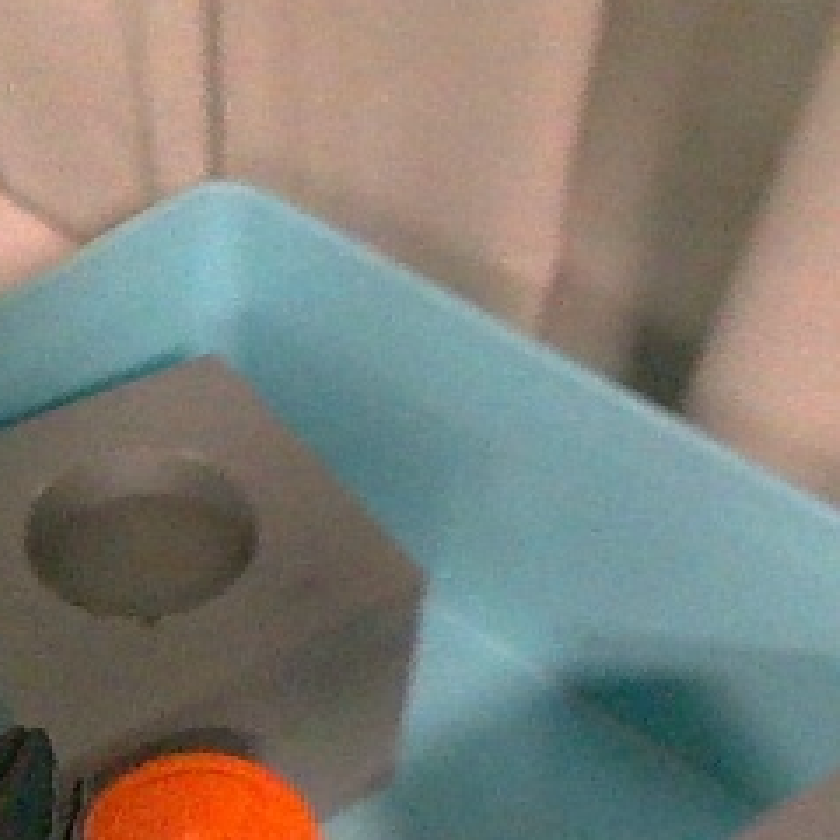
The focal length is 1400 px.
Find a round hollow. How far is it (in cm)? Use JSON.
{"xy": [138, 533], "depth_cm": 32.1}
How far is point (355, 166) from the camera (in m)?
0.385
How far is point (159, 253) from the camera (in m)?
0.374
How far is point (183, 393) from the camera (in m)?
0.349
